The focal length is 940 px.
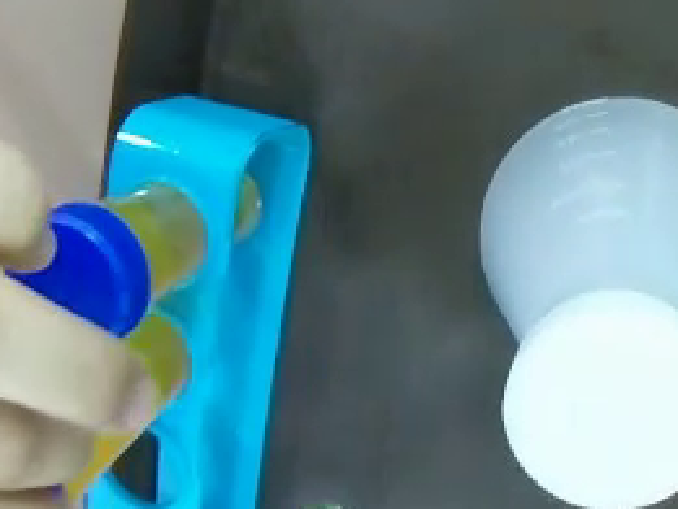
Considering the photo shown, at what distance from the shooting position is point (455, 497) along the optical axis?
32.2 cm

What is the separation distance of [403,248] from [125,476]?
0.381ft

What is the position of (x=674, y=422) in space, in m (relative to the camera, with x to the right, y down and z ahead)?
(0.054, 0.028, 0.146)

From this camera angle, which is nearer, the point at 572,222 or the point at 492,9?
the point at 572,222

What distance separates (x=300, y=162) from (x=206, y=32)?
2.13 inches

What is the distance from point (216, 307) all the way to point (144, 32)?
3.46 inches

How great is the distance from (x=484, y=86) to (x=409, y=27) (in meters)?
0.030

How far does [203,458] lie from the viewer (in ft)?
0.939

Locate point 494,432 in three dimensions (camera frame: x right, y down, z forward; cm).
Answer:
(5.1, 6.0, 31.1)

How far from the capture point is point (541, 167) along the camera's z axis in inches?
9.45

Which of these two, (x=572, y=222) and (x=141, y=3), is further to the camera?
(x=141, y=3)

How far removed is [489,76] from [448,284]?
2.67 inches

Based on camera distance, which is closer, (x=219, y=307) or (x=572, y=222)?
(x=572, y=222)

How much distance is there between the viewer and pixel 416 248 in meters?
0.302

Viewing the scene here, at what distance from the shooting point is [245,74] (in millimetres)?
303

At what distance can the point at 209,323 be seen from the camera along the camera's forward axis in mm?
270

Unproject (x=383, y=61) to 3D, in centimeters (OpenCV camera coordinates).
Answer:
(1.3, -6.0, 28.9)

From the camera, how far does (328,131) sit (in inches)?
11.82

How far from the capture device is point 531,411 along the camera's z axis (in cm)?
15.3

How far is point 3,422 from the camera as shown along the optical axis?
15.3 cm

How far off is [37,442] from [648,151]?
159 millimetres
